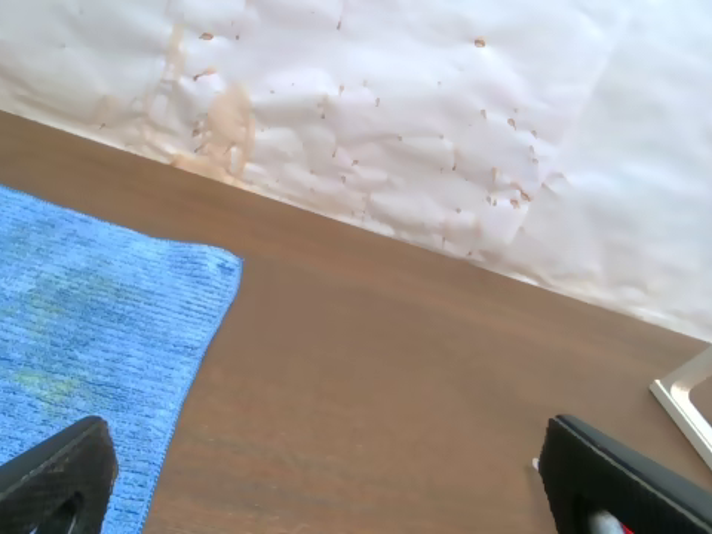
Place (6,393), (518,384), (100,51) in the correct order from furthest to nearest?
(100,51) → (518,384) → (6,393)

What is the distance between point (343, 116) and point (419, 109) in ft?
0.289

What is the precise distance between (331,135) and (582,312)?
392mm

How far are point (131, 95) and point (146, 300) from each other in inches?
12.27

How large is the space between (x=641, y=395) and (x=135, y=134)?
634 millimetres

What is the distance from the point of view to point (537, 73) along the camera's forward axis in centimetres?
55.6

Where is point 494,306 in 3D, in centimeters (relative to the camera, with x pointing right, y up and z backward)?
(15.9, -4.6, -57.1)

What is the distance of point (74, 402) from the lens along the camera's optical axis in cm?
26.3

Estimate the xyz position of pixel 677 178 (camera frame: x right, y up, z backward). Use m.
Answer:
(0.392, 0.108, -0.620)

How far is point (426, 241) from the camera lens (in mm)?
640

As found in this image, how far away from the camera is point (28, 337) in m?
0.288

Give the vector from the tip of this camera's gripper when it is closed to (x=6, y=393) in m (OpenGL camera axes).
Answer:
(-0.187, -0.035, -0.155)

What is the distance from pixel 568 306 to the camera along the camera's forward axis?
2.129 ft

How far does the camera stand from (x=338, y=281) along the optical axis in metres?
0.489

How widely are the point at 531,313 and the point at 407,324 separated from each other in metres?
0.196

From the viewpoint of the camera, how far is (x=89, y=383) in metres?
0.277

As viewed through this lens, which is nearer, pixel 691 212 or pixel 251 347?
pixel 251 347

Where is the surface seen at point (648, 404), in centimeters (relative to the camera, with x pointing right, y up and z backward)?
(29.6, -13.9, -51.0)

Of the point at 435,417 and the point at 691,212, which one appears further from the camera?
the point at 691,212

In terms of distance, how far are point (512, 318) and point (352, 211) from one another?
0.230 metres

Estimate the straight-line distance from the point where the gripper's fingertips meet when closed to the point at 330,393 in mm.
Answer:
263

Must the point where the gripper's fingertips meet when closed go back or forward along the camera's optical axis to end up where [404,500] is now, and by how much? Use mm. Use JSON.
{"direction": "forward", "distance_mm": 204}

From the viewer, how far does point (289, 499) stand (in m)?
0.270

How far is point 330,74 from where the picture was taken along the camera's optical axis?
1.791ft

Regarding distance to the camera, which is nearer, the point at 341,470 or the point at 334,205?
the point at 341,470

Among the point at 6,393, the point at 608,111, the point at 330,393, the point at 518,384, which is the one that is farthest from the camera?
the point at 608,111

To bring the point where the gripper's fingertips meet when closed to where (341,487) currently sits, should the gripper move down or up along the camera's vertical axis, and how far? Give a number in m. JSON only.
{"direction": "down", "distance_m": 0.097}
